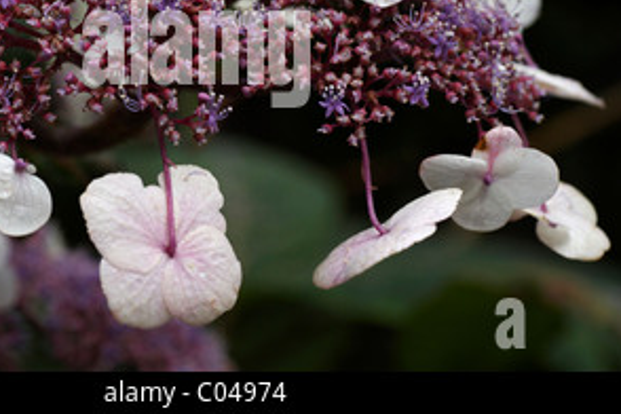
(1) Tell me how far into the scene the purple flower stem at x=167, y=191 sits, measured from the camera.
a. 11.9 inches b. 22.5 inches
Solution: a
(2) How far away from the viewer does point x=222, y=284 sit?
a. 4.6 inches b. 7.4 inches c. 11.7 inches d. 18.5 inches
Solution: c
(3) Give the depth of point x=421, y=15 relative to the camera.
a. 12.3 inches b. 20.4 inches c. 7.4 inches d. 33.9 inches
Solution: a
(4) Compute the depth of point x=186, y=9 in camera coordinates.
a. 12.1 inches b. 6.7 inches c. 21.7 inches d. 39.0 inches
Solution: a
(5) From where this photo was taken, how far away is point x=193, y=208?
a. 25.7 inches b. 55.5 inches c. 11.9 inches
Solution: c
(6) how far is point x=421, y=15 from the purple flower stem at x=167, y=191 in real life
a. 7.1 inches b. 3.9 inches c. 2.1 inches
Solution: c
(7) Tell me the distance between point x=186, y=9 and point x=222, y=284.
a. 1.9 inches b. 4.0 inches c. 2.7 inches d. 1.3 inches
Solution: a
